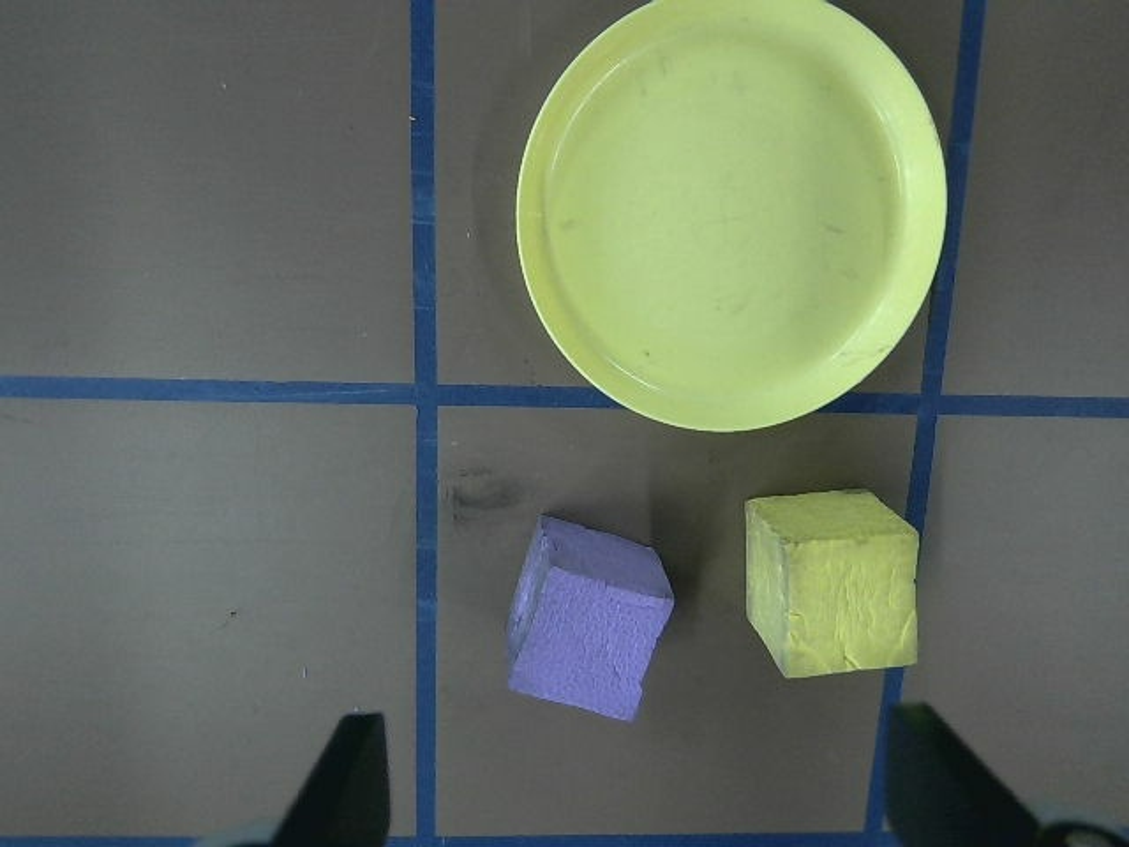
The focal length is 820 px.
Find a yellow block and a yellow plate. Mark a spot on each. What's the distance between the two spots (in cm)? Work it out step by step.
Yellow block: pixel (831, 583), depth ≈ 34.1 cm
Yellow plate: pixel (732, 209), depth ≈ 36.1 cm
Offset across the image ≈ 16.6 cm
Depth offset = 36.1 − 34.1 = 2.0 cm
Total distance = √(offset across the image² + depth offset²) = √(16.6² + 2.0²) = 16.7 cm
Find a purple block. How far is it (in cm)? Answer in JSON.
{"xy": [588, 618], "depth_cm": 33.6}
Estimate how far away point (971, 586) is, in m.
0.41
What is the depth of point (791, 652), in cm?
34.6
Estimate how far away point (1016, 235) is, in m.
0.37
